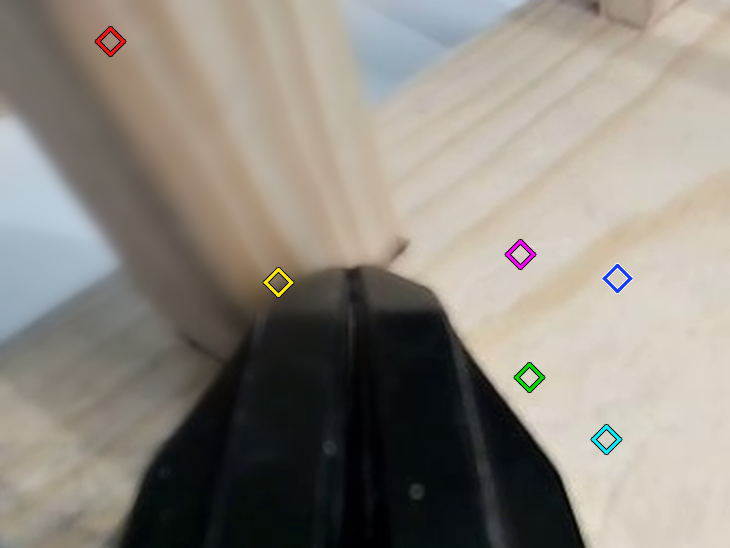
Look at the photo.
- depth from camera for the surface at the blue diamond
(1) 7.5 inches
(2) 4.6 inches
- 2
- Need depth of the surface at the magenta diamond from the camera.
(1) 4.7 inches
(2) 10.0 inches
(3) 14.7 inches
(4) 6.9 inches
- 1
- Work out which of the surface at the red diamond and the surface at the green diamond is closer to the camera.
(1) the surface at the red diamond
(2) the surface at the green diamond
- 1
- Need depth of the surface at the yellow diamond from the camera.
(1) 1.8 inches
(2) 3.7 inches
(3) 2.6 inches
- 2
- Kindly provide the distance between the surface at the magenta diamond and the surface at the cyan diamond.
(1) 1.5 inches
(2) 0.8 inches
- 1
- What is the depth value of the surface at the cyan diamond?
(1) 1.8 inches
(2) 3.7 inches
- 2
